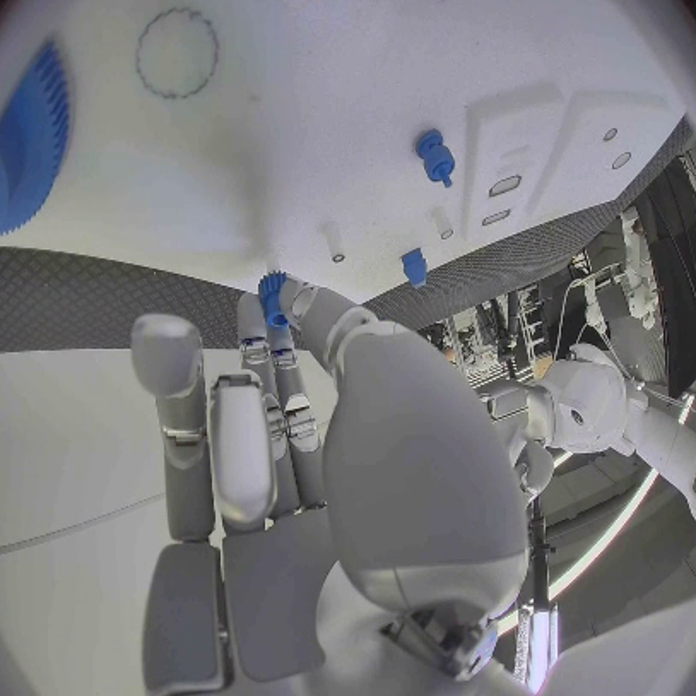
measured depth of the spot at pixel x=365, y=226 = 0.140 metres
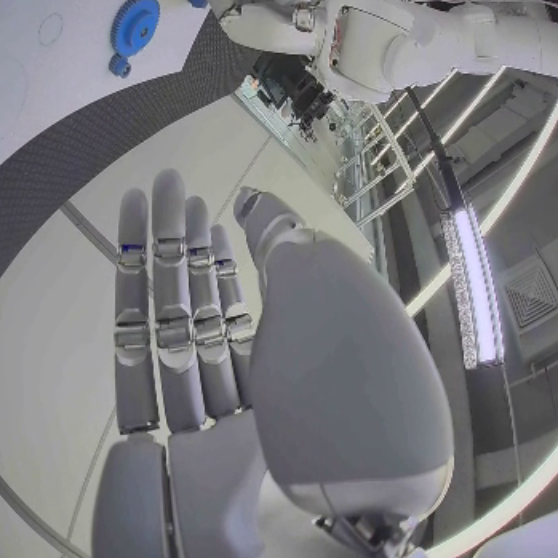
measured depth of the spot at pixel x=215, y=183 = 1.151 metres
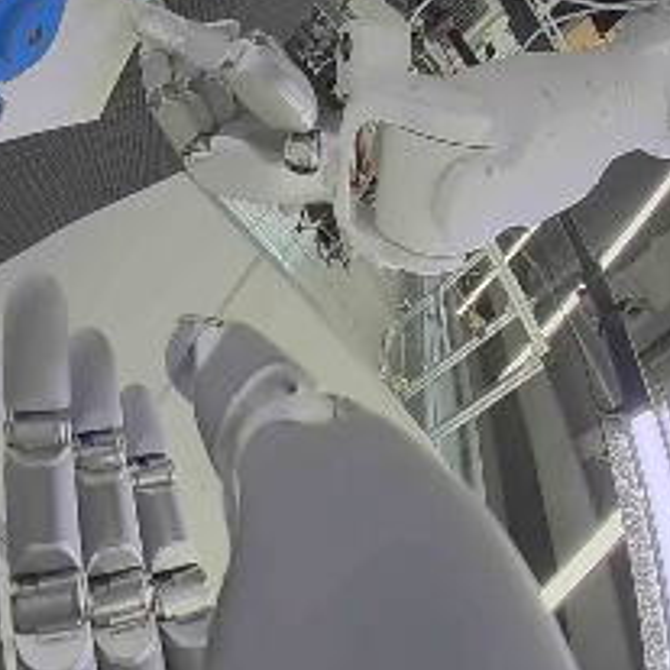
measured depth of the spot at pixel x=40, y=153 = 0.296 metres
